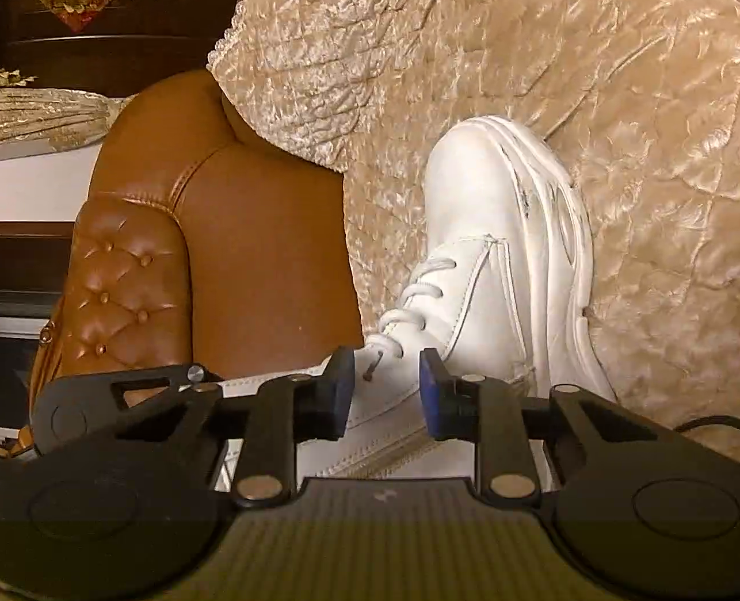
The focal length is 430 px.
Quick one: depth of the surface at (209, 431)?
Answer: approx. 0.077 metres
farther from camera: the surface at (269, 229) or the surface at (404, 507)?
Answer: the surface at (269, 229)
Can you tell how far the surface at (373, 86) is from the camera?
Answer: approx. 0.561 metres
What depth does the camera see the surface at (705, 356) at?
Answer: approx. 0.164 metres
